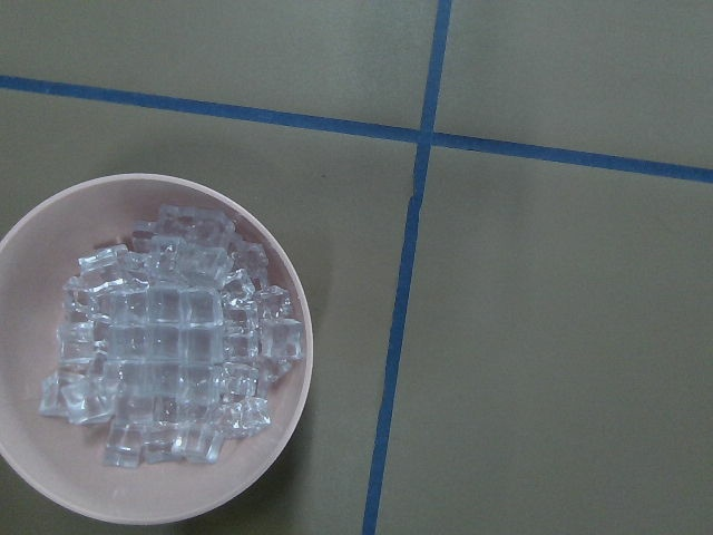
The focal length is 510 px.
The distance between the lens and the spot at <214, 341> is 33.3cm.
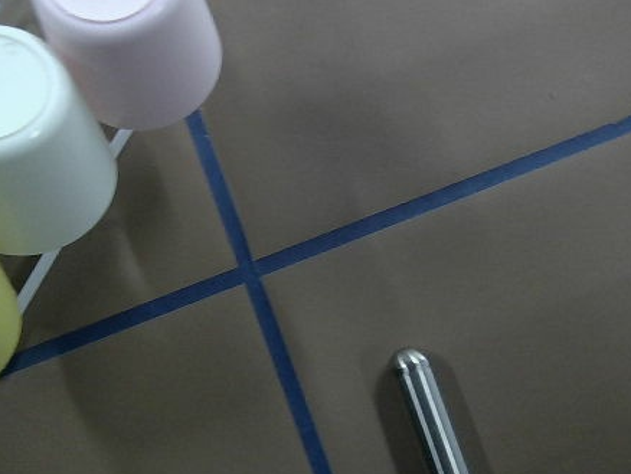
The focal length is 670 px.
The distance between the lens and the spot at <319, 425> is 37.2cm.
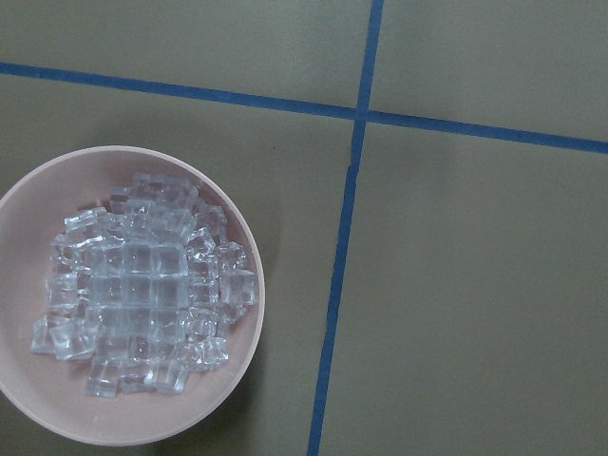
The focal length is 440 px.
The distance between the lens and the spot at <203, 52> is 38.8cm.
